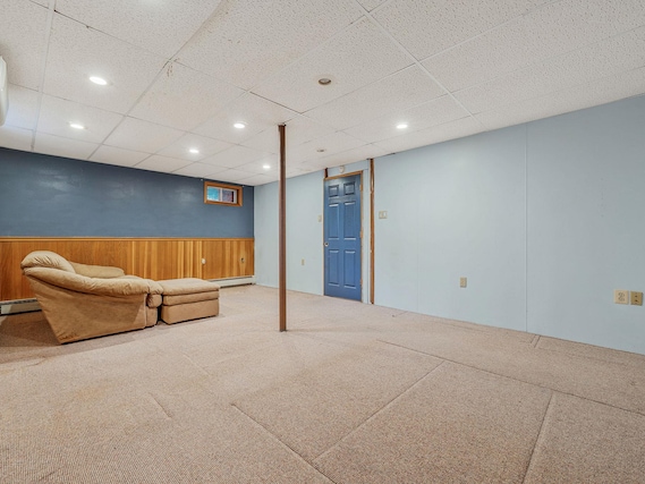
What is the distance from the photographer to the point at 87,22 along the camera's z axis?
1786 mm

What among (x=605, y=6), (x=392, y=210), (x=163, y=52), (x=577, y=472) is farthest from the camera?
(x=392, y=210)

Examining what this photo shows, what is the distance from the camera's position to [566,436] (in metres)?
1.59

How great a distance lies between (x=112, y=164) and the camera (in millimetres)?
5126

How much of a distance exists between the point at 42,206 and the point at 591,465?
652cm

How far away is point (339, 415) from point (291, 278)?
15.3 ft

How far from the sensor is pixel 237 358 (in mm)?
2565

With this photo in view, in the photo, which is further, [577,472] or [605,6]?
[605,6]

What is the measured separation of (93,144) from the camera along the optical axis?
4.05 metres

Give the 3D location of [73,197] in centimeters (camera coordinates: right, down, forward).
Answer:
(-403, -72, 474)

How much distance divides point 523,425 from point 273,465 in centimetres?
138

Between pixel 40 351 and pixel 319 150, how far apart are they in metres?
3.86

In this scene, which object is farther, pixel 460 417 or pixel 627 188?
pixel 627 188

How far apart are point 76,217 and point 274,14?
4874 mm

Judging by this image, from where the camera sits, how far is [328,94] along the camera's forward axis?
2712mm

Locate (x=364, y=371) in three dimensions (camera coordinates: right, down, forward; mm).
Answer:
(328, 1015, 2346)

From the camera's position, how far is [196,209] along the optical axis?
6.22m

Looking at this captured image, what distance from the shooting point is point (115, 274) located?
453cm

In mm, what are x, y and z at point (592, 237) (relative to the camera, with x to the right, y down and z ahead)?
(2693, -46, 3024)

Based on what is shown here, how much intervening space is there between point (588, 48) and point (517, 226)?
6.14 ft

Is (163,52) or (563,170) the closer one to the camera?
(163,52)

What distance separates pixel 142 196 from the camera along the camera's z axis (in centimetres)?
547

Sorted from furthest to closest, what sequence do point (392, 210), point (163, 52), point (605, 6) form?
point (392, 210) > point (163, 52) > point (605, 6)
